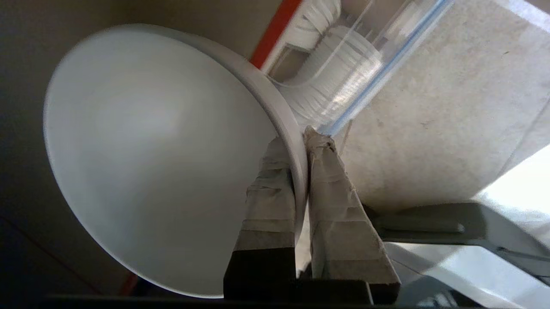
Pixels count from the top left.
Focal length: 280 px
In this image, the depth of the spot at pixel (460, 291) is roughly 47 cm.
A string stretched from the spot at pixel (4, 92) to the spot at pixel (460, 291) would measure 68 cm.
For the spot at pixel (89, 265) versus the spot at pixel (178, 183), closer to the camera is the spot at pixel (178, 183).
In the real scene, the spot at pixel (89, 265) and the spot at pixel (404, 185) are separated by 63 cm, point to point.
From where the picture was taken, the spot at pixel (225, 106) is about 14 cm away.
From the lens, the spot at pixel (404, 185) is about 66 cm away.
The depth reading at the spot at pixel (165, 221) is 16 cm.
